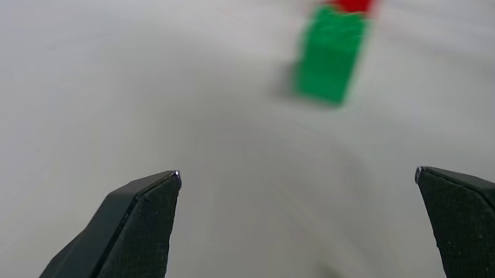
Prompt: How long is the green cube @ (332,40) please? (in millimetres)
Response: 47

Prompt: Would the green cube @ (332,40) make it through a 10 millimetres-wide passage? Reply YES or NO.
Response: NO

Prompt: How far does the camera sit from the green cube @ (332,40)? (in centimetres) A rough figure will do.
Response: 17

